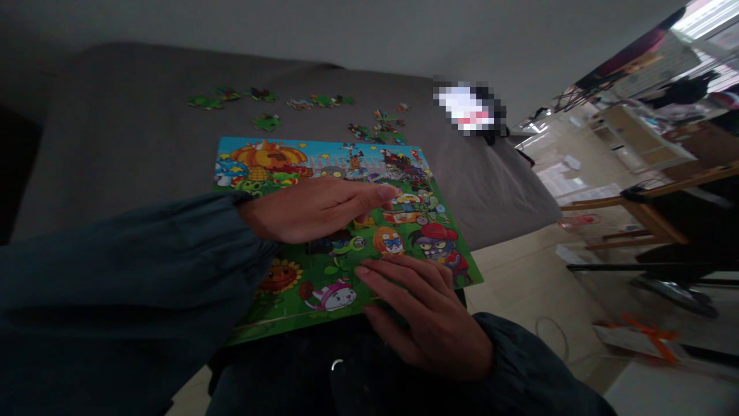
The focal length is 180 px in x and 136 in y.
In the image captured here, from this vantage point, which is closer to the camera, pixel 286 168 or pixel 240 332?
pixel 240 332

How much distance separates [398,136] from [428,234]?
243 millimetres

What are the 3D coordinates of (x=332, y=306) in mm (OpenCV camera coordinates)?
(-41, 128, 181)

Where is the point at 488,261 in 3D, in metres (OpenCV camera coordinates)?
(0.700, 0.427, 1.137)

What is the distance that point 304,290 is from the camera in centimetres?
18.3

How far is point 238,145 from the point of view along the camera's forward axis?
0.242 metres

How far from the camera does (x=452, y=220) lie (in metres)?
0.274

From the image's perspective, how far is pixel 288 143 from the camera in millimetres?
266

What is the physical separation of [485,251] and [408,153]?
1.150 metres

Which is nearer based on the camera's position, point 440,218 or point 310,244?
point 310,244

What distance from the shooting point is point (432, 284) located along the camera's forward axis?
164 millimetres

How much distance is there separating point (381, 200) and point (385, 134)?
0.250 m

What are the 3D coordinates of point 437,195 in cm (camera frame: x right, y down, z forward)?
(9.9, -2.9, 29.2)

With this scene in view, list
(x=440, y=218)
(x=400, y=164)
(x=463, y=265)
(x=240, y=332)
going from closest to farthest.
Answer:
(x=240, y=332) → (x=463, y=265) → (x=440, y=218) → (x=400, y=164)

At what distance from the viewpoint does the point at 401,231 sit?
0.242 m

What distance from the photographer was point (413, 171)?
0.304 m

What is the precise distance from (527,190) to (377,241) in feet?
1.140

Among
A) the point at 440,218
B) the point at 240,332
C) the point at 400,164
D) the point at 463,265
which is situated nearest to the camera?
the point at 240,332

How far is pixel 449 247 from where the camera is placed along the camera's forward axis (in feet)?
0.818

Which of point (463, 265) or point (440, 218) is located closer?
point (463, 265)

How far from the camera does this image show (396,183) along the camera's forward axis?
0.930ft

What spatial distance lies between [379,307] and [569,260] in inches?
74.70

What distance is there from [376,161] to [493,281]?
1212mm
